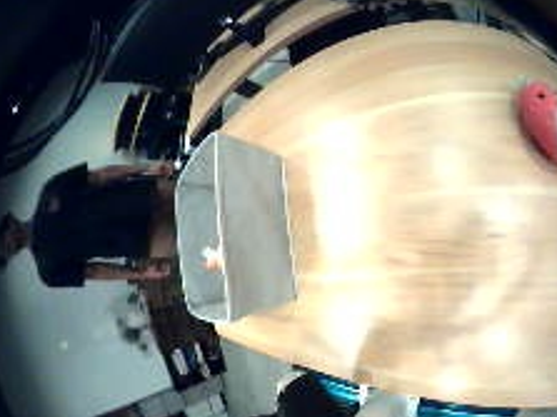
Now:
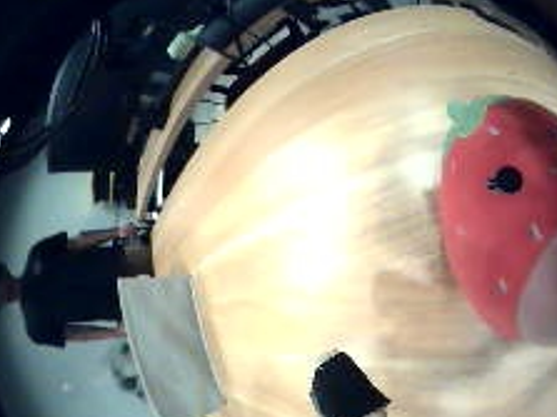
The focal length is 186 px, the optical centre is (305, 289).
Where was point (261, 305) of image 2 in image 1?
[393, 157]
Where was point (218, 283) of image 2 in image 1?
[331, 151]
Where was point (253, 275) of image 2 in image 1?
[386, 135]
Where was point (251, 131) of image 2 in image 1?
[379, 56]
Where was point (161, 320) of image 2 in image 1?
[252, 180]
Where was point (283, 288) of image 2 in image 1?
[421, 141]
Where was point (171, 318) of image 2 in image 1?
[262, 183]
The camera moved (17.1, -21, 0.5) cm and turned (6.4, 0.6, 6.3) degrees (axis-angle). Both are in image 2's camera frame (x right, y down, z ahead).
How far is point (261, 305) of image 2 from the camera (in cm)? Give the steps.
Same point in image 1: (393, 157)
Lens distortion: too large to triangulate
Depth ≈ 24.7 cm
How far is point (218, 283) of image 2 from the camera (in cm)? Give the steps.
Same point in image 1: (331, 151)
Lens distortion: too large to triangulate
Depth ≈ 31.0 cm
